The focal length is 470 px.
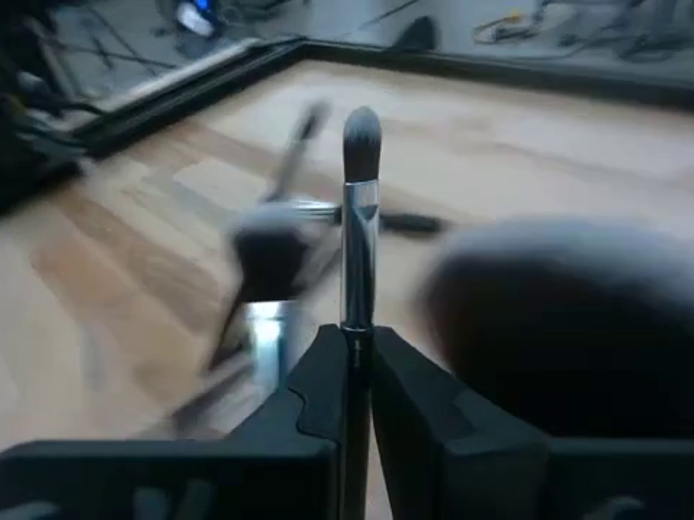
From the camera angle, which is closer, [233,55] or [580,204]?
[580,204]

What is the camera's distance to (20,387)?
9.25 inches

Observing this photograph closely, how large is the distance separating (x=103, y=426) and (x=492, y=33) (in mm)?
3414

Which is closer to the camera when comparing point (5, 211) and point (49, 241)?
point (49, 241)

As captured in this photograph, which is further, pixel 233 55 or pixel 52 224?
pixel 233 55

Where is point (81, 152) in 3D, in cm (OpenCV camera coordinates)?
(-24.2, -9.8, 41.1)

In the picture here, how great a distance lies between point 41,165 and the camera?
0.398m

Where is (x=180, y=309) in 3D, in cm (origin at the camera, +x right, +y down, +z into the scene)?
(-9.6, 2.9, 26.4)

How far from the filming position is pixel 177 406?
0.702ft

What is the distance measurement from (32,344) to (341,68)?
421 mm

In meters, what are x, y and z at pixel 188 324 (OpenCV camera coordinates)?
(-0.088, 0.036, 0.255)

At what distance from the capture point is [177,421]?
0.208 m

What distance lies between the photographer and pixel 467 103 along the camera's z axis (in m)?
0.417

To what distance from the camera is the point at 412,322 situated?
0.235 metres

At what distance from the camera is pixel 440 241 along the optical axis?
0.911ft

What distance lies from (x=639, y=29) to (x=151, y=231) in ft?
10.646

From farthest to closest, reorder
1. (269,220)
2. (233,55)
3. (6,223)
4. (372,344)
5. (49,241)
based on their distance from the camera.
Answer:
(233,55) > (6,223) > (49,241) > (269,220) > (372,344)

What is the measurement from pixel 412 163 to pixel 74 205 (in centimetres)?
28.1

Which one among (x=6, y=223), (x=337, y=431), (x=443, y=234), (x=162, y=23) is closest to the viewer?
(x=337, y=431)

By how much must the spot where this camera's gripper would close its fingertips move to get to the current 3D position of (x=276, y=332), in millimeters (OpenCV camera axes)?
(-21, 0, 11)

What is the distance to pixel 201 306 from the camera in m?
0.264

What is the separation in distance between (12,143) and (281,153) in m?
0.239

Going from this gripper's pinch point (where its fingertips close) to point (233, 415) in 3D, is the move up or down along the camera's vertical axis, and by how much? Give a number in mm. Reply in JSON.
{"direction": "down", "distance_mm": 50}

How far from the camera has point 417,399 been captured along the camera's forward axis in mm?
71

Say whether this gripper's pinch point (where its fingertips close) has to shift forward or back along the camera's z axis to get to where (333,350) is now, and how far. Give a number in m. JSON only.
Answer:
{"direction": "back", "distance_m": 0.019}

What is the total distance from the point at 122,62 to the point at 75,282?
4127 millimetres

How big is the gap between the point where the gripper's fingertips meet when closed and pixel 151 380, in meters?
0.161
